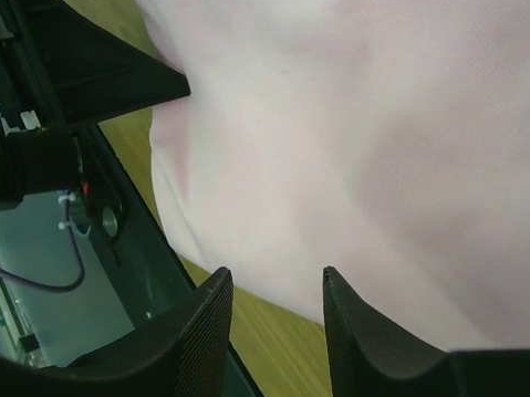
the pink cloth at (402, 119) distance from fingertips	3 in
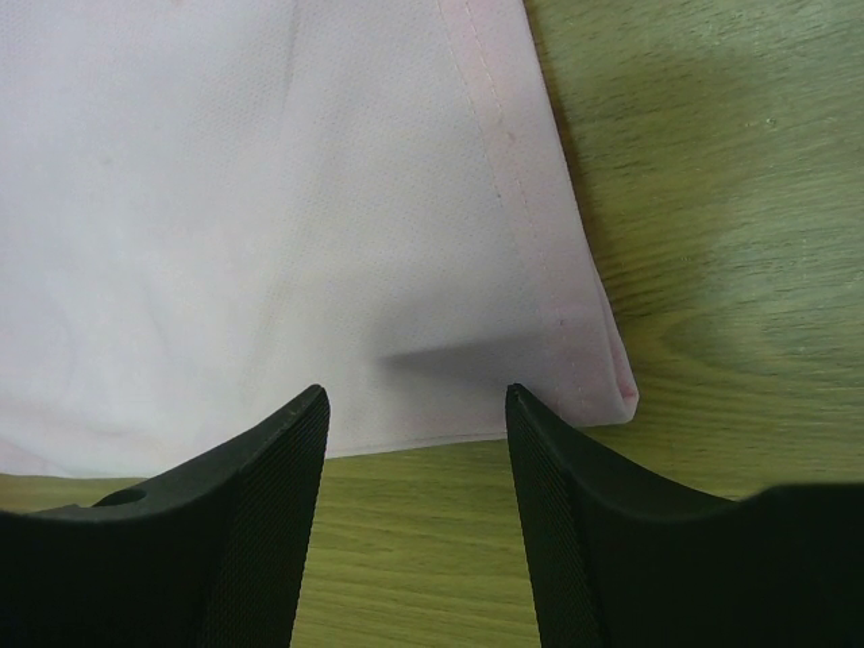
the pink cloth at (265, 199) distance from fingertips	3 in
